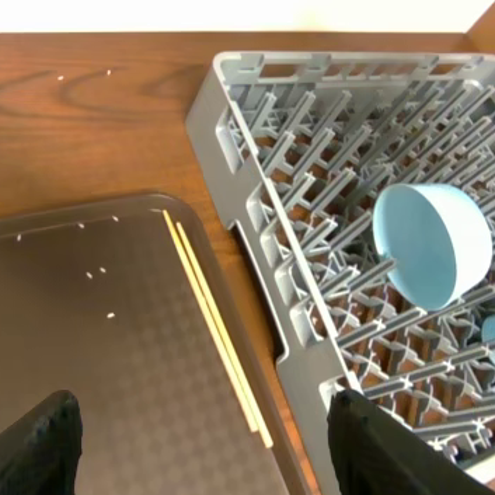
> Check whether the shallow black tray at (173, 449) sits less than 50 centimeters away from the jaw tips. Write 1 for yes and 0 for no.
1
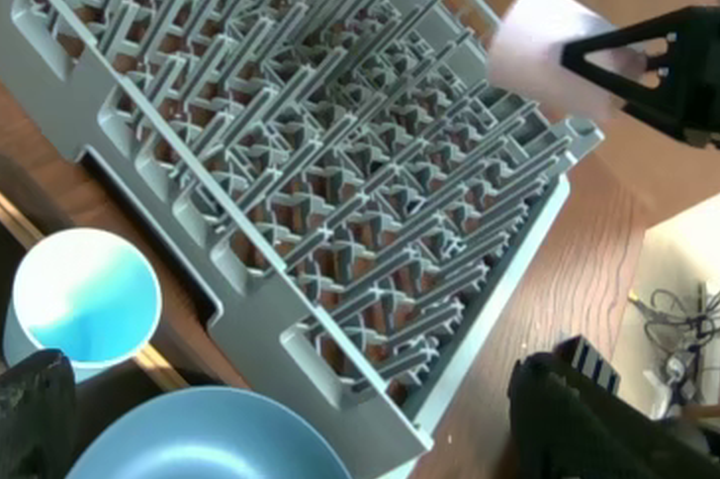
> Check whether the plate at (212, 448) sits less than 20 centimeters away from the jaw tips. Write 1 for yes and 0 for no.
0
